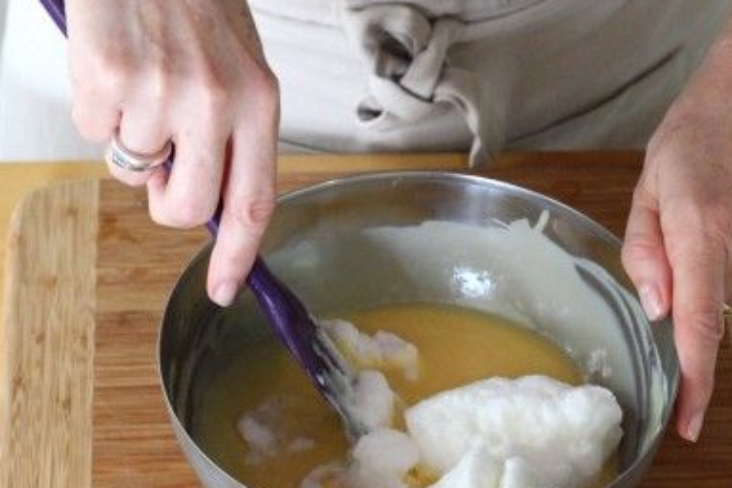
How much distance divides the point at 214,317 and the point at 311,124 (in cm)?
25

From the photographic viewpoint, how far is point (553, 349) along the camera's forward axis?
1118mm

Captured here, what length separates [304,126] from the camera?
128cm

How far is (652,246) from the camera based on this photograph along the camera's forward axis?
99 centimetres

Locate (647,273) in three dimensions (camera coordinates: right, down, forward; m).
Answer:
(0.15, 0.02, 0.99)

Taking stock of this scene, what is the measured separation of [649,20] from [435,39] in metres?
0.19

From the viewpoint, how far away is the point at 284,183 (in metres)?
1.22

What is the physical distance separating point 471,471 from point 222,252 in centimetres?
17

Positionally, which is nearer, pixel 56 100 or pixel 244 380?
pixel 244 380

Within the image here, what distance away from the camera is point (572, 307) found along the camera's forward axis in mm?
1121

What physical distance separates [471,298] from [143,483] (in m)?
0.25

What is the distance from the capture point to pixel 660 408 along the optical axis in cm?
102

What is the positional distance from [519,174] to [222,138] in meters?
0.38

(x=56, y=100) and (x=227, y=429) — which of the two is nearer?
(x=227, y=429)

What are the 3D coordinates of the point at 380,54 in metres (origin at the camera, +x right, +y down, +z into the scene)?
(0.01, -0.12, 1.18)

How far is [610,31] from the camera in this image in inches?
50.2

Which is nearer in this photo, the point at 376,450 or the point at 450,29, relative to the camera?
the point at 376,450

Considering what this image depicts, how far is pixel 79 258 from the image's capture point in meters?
1.17

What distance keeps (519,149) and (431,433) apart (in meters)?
0.36

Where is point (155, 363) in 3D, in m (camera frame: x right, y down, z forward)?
(-0.13, 0.07, 1.10)

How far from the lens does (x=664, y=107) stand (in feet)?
4.43
